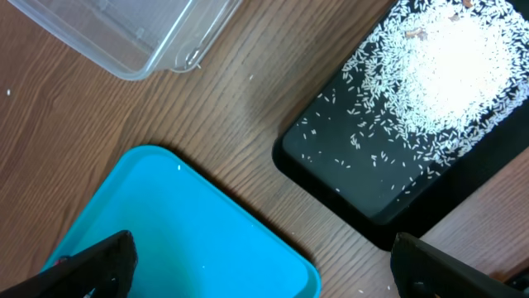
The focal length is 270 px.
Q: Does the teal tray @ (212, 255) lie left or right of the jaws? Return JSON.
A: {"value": "left"}
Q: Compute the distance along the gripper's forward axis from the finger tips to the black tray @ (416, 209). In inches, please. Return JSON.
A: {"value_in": 7.2}
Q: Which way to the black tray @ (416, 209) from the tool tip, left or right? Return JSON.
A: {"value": "right"}
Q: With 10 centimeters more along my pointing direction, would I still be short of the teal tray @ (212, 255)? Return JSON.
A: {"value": true}
